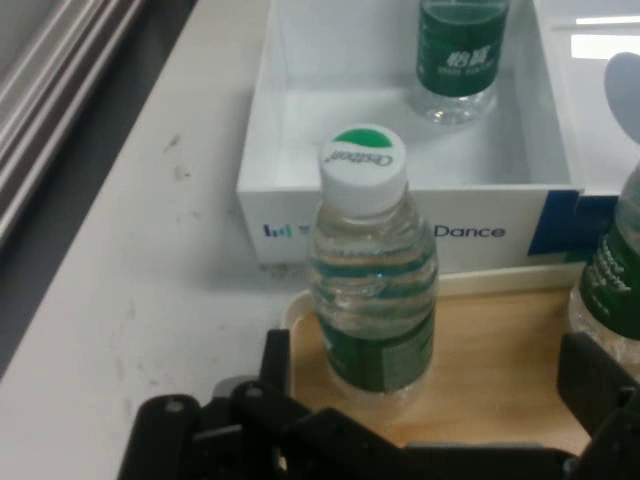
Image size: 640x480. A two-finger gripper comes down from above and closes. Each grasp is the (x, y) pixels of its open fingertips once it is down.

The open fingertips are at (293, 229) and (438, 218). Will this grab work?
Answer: Yes

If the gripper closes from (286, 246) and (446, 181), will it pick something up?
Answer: Yes

